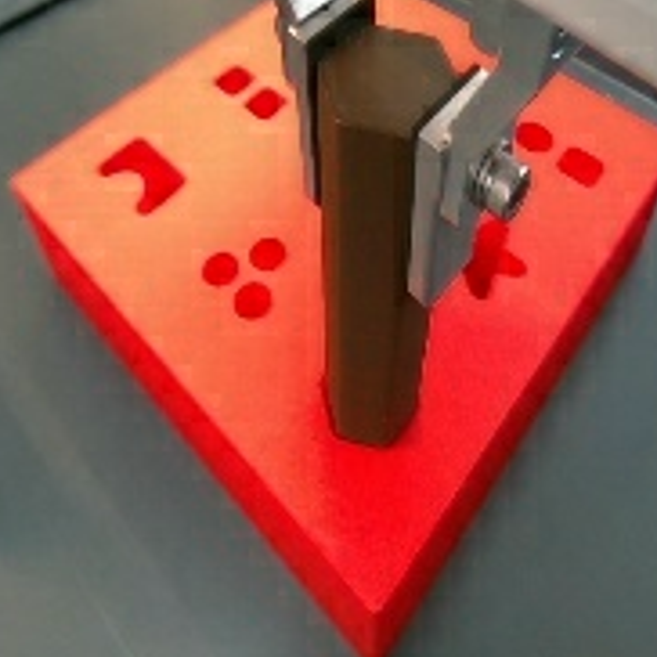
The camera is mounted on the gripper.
What depth does the camera see the surface at (45,629) at? Tell me briefly. Answer: Depth: 21.8 cm.
Camera distance of the surface at (633,286)? Answer in a sentence. Answer: The surface at (633,286) sits about 28.5 cm away.
Figure out whether the surface at (70,629) or the surface at (23,117) is nearer the camera. Tell me briefly. Answer: The surface at (70,629), by the look of it.
Depth check: is the surface at (582,305) in front of the surface at (460,214) from the camera's point of view? Answer: no
What's the camera depth reading for the surface at (561,337)? Answer in a sentence. Answer: It's roughly 21.9 cm from the lens.
Compute the norm of the vector from the surface at (582,305) to the surface at (561,337). Tell me briefly. Answer: About 1.9 cm, straight-line.
